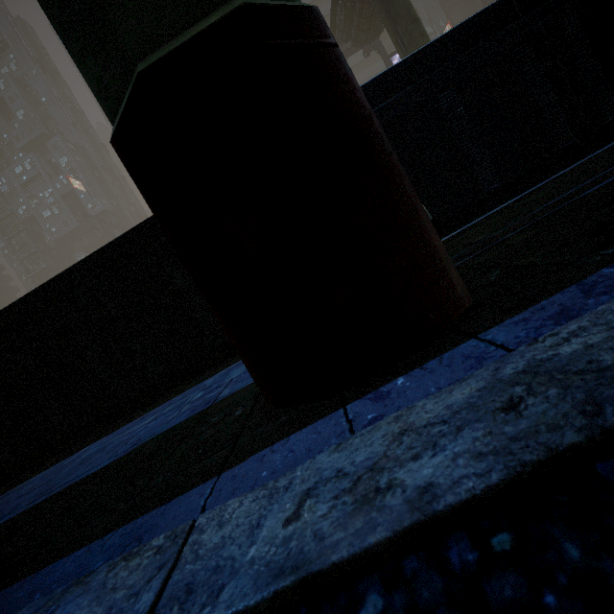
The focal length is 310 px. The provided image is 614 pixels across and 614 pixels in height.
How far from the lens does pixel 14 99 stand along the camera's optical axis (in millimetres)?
55969

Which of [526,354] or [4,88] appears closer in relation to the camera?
[526,354]

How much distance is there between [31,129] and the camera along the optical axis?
5656 centimetres

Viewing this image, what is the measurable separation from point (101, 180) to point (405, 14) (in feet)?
205

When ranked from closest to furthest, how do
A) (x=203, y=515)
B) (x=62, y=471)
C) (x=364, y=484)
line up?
(x=364, y=484) → (x=203, y=515) → (x=62, y=471)

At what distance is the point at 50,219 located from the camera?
5672cm

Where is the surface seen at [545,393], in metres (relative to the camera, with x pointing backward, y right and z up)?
(-0.49, 0.38, -0.14)

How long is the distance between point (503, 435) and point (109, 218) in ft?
237

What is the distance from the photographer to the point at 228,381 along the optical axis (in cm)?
234

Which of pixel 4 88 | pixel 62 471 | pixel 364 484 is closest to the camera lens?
pixel 364 484

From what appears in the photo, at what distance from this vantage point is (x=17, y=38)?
185 feet

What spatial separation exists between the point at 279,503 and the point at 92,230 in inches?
2902

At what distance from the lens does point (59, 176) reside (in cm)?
5562

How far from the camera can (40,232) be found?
5841cm

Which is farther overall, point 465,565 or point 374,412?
point 374,412

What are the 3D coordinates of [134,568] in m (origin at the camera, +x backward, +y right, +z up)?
(-0.66, -0.37, -0.56)

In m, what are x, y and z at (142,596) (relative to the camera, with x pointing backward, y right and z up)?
(-0.56, -0.30, -0.53)

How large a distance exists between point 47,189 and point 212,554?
7613 centimetres

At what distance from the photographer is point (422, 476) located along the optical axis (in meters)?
0.47

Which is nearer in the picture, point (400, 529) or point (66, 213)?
point (400, 529)

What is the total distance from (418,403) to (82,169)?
7372cm

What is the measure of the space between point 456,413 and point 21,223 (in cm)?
7967

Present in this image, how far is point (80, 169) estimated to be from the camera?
55469 millimetres
